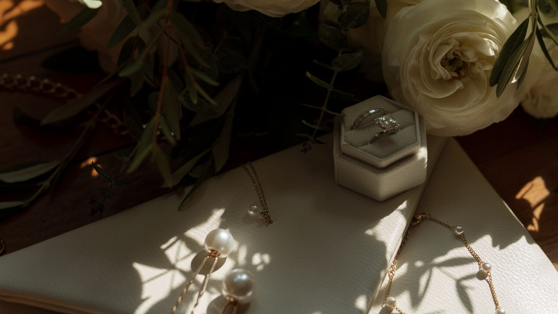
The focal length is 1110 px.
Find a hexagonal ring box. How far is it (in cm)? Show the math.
Position in the image: (381, 148)
Edge pixels: (352, 105), (407, 188)
Apparent span = √((407 - 352)² + (188 - 105)²) = 100 px
Real span ≈ 5.0 cm
Depth = focal length · real span / apparent span = 1110 · 5.0 / 100 = 55.5 cm
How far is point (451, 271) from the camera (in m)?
0.555
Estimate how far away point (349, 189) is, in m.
0.566
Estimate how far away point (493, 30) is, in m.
0.548
